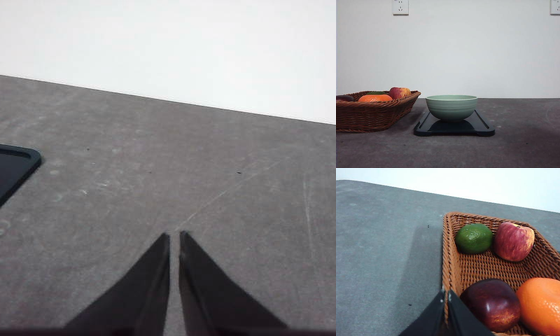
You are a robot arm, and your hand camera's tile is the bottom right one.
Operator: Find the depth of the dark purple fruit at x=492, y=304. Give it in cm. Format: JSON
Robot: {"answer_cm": 19.2}
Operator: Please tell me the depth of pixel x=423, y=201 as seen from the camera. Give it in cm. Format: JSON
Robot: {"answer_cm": 61.3}
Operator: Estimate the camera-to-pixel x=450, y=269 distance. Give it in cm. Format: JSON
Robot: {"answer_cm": 23.2}
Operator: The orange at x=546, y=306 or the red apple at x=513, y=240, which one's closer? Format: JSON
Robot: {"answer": "orange"}
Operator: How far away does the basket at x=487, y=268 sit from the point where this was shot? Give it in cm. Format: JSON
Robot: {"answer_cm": 33.7}
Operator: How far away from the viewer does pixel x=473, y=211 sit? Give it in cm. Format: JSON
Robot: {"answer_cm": 61.2}
